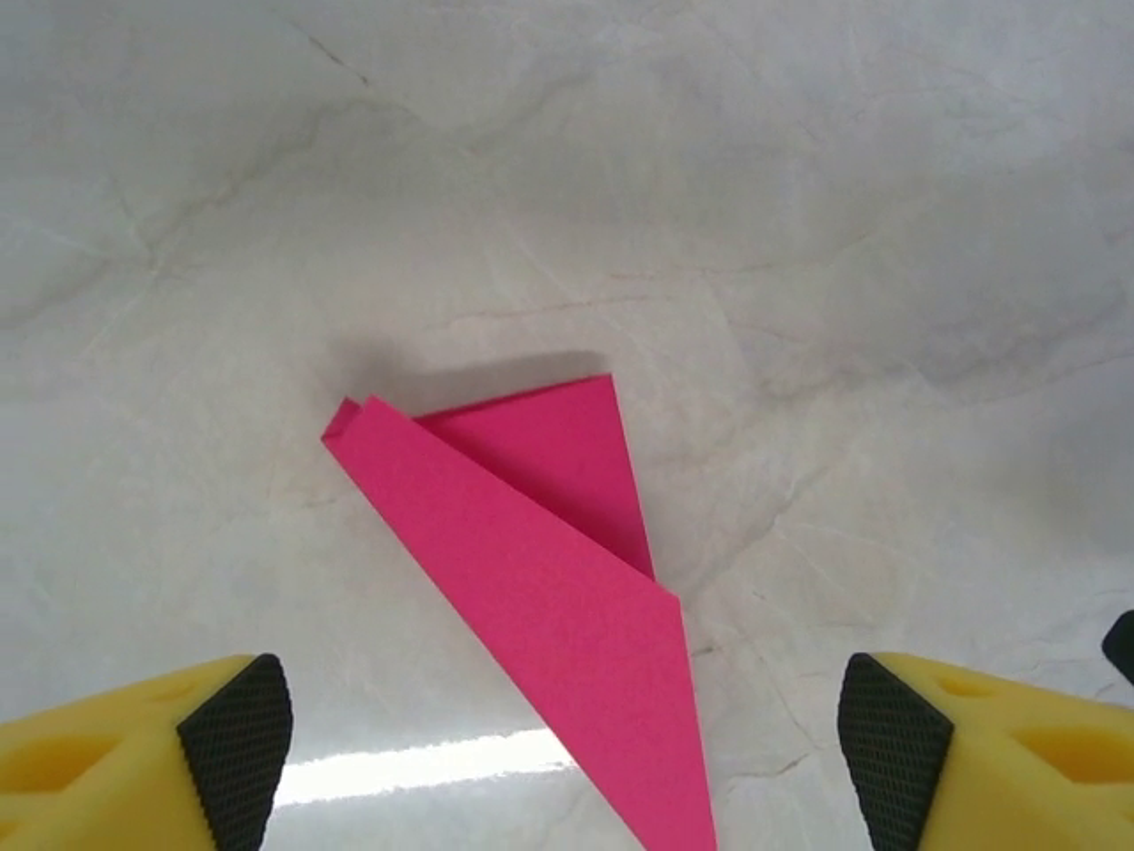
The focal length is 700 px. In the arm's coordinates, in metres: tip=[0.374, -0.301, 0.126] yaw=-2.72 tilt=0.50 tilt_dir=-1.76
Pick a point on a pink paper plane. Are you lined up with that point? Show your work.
Pink paper plane: pixel (509, 495)
Where the gripper would land: (455, 551)
Error right in the image ≈ 0.013 m
Error up in the image ≈ 0.015 m
Image right, in the arm's axes = (cos(yaw), sin(yaw)) = (cos(-2.72), sin(-2.72)) = (-0.912, -0.409)
Image up, in the arm's axes = (-sin(yaw), cos(yaw)) = (0.409, -0.912)
Move = error right × image right + error up × image up = 0.013 × (-0.912, -0.409) + 0.015 × (0.409, -0.912) = (-0.006, -0.019) m
Goal = tip + move = (0.374, -0.301) + (-0.006, -0.019) = (0.368, -0.320) m
Length of the move = √((-0.006)² + (-0.019)²) = 0.01992 m
Lined up (within 0.02 m)? 0.01992 < 0.02, so yes
